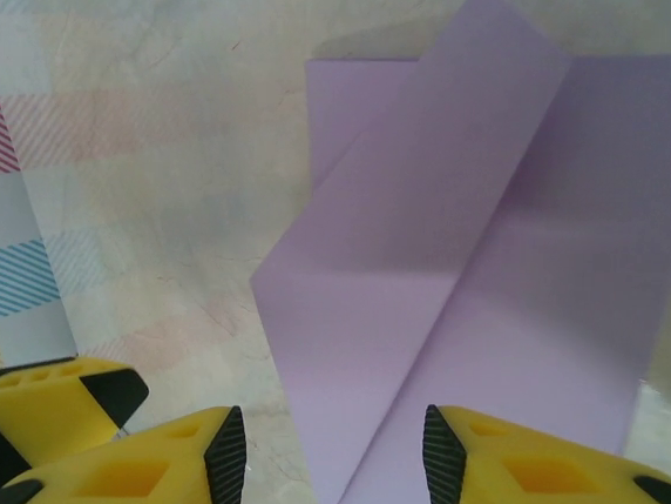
(1) Need the closer of point <277, 230> and point <329, 81> to the camera.
Solution: point <329, 81>
(2) Need the closer of point <86, 2> and point <51, 431> to the camera.
Solution: point <51, 431>
(3) Need the closer of point <603, 11> and point <192, 158> to the camera.
Solution: point <603, 11>
(4) I want to know how far point <255, 388> is from the camera. [mm]
Solution: 226
(5) Q: distance between point <86, 2> and point <192, 158> in mm?
Solution: 117
(6) I'm wondering how far point <51, 431> is from point <603, 11>. [mm]
Solution: 226
